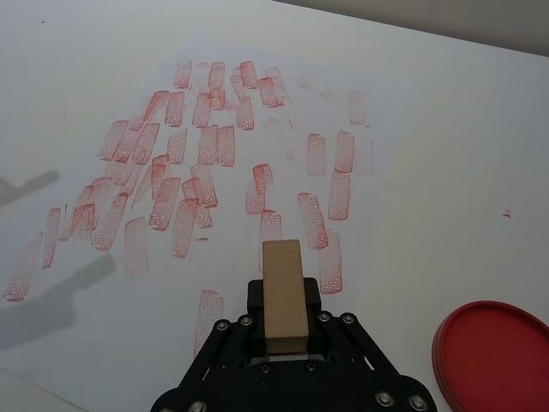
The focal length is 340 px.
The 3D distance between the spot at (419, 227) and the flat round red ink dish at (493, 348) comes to 66 mm.
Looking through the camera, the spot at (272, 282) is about 155 mm away.
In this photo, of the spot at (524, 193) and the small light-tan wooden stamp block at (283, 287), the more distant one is the spot at (524, 193).
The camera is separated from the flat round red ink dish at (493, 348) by 148 mm.
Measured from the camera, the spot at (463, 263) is 175 mm away.
